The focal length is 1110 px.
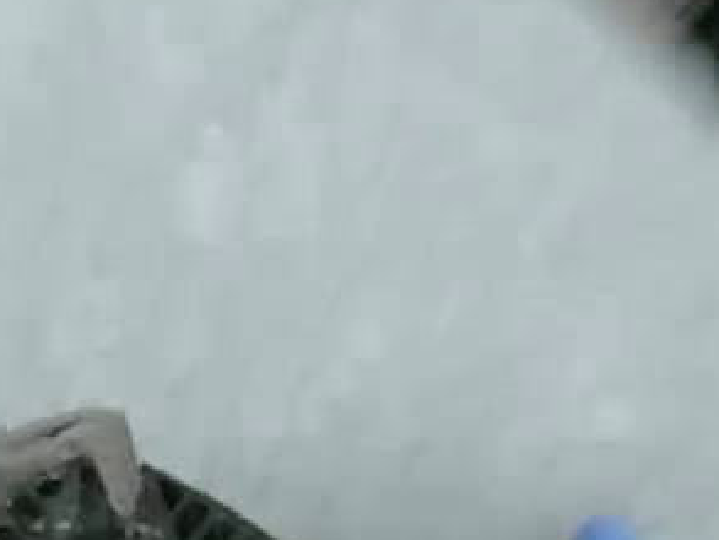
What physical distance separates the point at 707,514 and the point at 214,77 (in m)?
0.189

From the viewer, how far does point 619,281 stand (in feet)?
1.135

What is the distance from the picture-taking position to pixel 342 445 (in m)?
0.304

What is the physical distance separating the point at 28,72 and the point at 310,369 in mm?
113

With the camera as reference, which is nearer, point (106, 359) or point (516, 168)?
point (106, 359)

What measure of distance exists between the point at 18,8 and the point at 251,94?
0.069 metres

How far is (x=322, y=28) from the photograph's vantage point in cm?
33.2

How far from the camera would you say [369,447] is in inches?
12.06

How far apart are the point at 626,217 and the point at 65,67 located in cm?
17.2

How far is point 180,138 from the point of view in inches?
12.18

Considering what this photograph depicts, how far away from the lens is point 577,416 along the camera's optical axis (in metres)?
0.331

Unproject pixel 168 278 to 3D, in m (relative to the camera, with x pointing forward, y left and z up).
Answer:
(0.298, 0.051, -0.002)

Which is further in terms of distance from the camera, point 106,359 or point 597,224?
point 597,224

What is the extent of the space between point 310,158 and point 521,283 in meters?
0.072

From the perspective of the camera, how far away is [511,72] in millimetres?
349

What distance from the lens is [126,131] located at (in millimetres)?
305

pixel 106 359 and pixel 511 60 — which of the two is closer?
pixel 106 359

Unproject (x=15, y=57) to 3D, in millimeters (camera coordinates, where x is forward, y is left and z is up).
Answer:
(300, 94, 59)

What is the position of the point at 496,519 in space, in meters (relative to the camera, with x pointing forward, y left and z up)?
(0.314, -0.038, -0.069)

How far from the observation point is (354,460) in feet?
0.997

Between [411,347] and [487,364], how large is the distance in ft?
0.076
